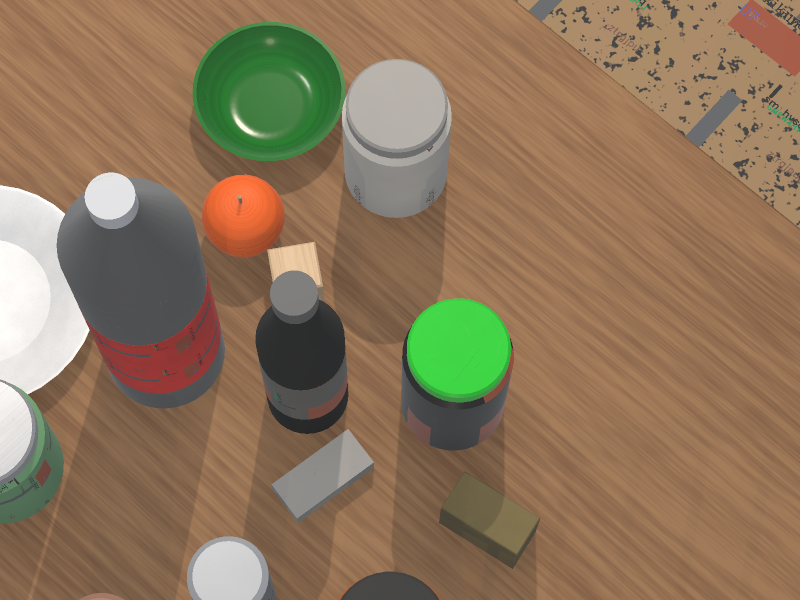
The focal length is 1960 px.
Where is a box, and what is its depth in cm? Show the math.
Location: (488, 519)
Opposite edges: (449, 495), (527, 544)
Span in pixels = sqrt((527 - 449)**2 + (544 - 495)**2) = 92 px
True span ~ 6.5 cm
Distance from the camera = focal length * true span / span in pixels = 1960 * 6.5 / 92 = 138.5 cm
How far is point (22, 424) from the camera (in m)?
1.324
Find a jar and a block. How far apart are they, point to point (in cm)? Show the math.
Jar: at (396, 138), depth ~ 137.5 cm
Block: at (323, 476), depth ~ 141.0 cm
Gap in the image plane ~ 24.6 cm
Depth gap = 141.0 - 137.5 = 3.5 cm
Straight-line distance = sqrt(gap in the image plane**2 + depth gap**2) = sqrt(24.6**2 + 3.5**2) = 24.8 cm
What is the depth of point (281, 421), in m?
1.428
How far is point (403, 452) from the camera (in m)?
1.432
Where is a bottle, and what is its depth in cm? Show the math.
Location: (302, 356)
Opposite edges: (259, 359), (344, 345)
Span in pixels = sqrt((344 - 259)**2 + (359 - 345)**2) = 86 px
True span ~ 5.7 cm
Distance from the camera = focal length * true span / span in pixels = 1960 * 5.7 / 86 = 129.9 cm
